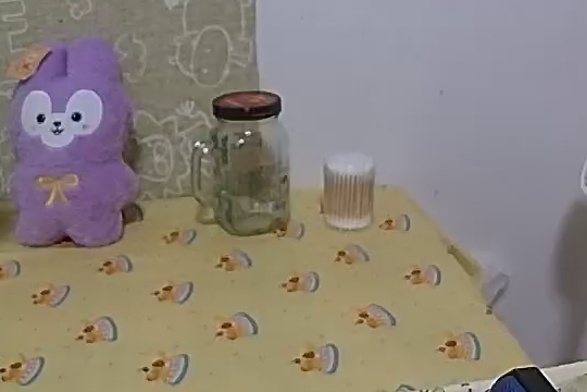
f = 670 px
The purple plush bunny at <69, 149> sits 68 cm from the camera.
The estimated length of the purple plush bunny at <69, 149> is 22 cm.
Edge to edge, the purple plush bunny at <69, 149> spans 13 cm.
